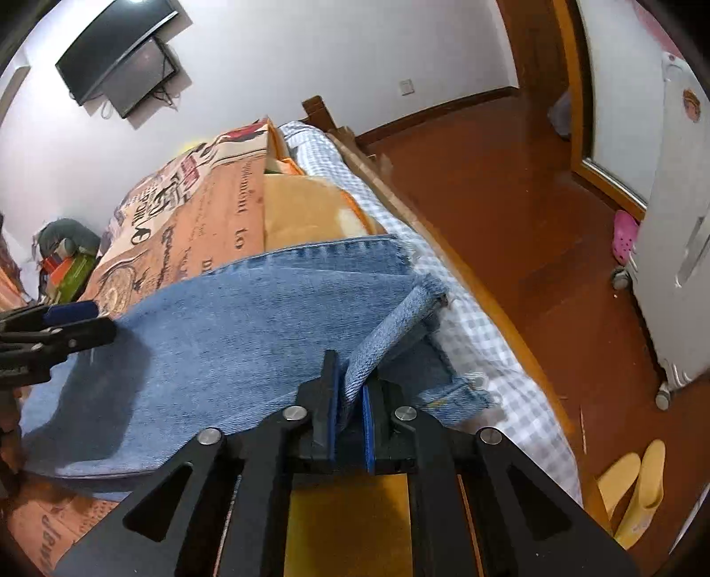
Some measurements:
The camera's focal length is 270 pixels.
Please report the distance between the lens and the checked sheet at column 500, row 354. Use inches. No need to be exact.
roughly 8 inches
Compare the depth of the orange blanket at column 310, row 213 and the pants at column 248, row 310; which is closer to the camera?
the pants
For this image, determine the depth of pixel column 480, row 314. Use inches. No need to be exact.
roughly 9 inches
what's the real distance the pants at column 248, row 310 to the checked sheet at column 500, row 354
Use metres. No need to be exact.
roughly 0.20 metres
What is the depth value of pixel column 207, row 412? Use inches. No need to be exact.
roughly 4 inches
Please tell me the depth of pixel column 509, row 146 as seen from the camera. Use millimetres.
roughly 1032 millimetres
